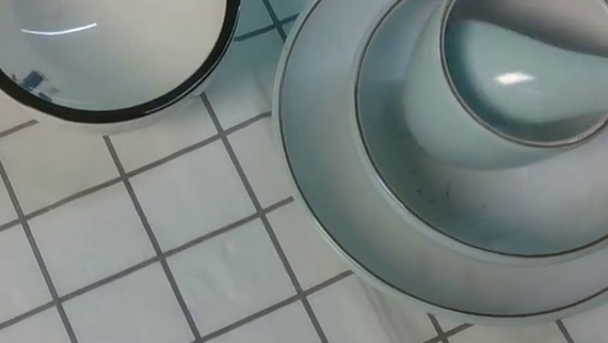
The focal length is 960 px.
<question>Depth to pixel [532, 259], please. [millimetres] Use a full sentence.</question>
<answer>Along the camera's viewing axis, pixel [532, 259] is 372 mm out.</answer>
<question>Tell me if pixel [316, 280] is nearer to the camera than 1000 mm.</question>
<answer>yep</answer>
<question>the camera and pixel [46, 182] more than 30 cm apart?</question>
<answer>yep</answer>
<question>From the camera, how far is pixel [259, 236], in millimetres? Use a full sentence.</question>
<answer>Pixel [259, 236] is at a depth of 414 mm.</answer>
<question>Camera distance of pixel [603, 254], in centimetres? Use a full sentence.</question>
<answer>The camera is separated from pixel [603, 254] by 41.5 cm.</answer>
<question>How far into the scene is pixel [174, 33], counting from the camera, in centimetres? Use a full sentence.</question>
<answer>Pixel [174, 33] lies at roughly 41.1 cm from the camera.</answer>
